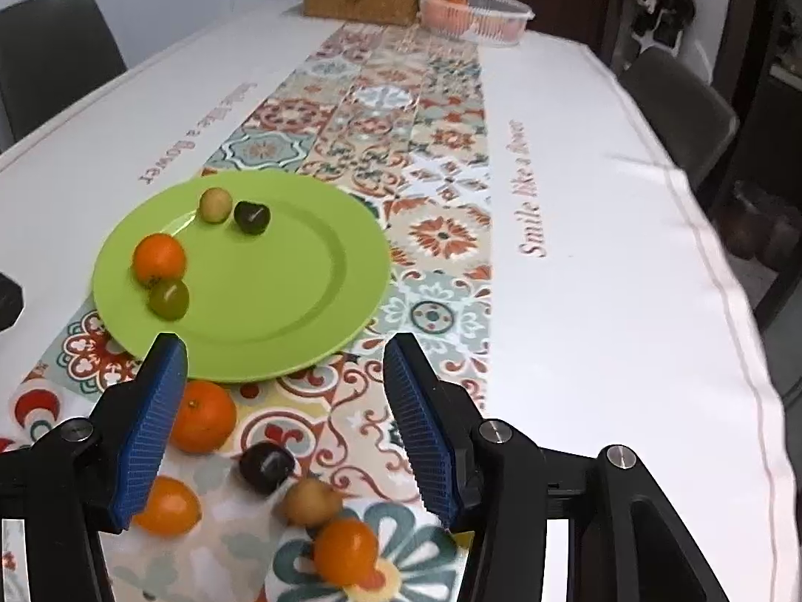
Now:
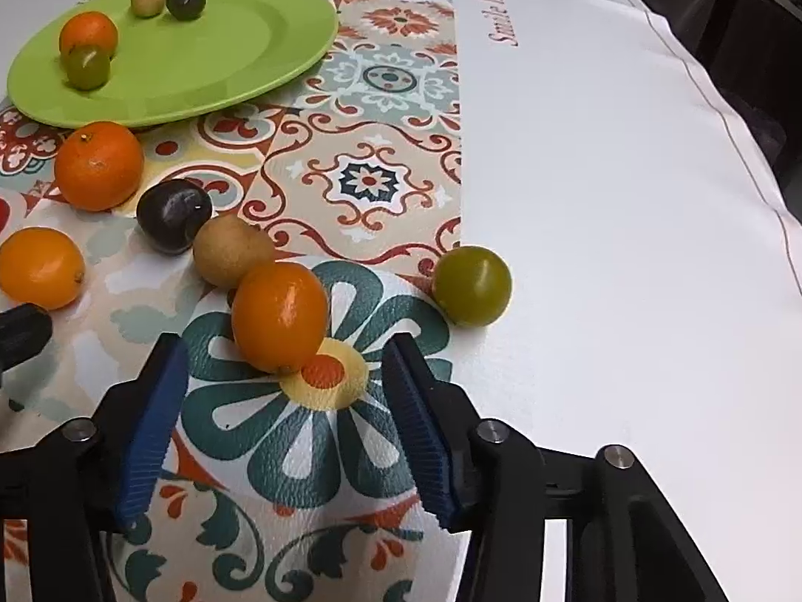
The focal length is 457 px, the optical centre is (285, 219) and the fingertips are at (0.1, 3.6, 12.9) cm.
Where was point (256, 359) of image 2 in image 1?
[328, 577]
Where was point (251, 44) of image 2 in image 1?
[314, 278]
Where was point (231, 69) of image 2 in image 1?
[299, 310]
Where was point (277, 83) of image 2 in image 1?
[343, 344]
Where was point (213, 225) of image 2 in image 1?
[302, 487]
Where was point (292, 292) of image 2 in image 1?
[356, 539]
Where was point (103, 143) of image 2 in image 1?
[207, 411]
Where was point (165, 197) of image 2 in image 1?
[261, 457]
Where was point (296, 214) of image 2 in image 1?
[355, 462]
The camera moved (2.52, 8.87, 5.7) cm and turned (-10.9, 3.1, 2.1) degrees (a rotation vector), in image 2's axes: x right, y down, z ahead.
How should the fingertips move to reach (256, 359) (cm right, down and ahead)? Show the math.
Same point in image 1: (328, 577)
Lens distortion: too large to triangulate
Depth by eye ~ 13.2 cm
Right of the camera ~ -0.9 cm
Down from the camera ~ 4.2 cm
From the fingertips = (right, down, depth) - fingertips = (-0.9, 4.2, 13.2) - (0.1, 3.6, 12.9) = (-1.0, 0.6, 0.3) cm
Would the fingertips close on that exact spot? yes
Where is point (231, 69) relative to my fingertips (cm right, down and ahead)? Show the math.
Same point in image 1: (299, 310)
Lens distortion: small
Without the rotation = (299, 310) rotated by (10.9, -3.1, -2.1) degrees = (276, 222)
Parallax in y = 222 - 69 = 153 px
Pixels from centre = 222 - 219 = 3 px
Depth = (focal length * move down - pixels from centre * move ahead) / parallax = (457 * 8.87 - 3 * 5.7) / 153 = (4053.59 - 17.1) / 153 = 4036.49 / 153 = 26.4 cm
Right of the camera ~ -3.3 cm
Down from the camera ~ -9.1 cm
From the fingertips = (right, down, depth) - fingertips = (-3.3, -9.1, 26.4) - (0.1, 3.6, 12.9) = (-3.4, -12.7, 13.5) cm
Would the fingertips close on that exact spot? no
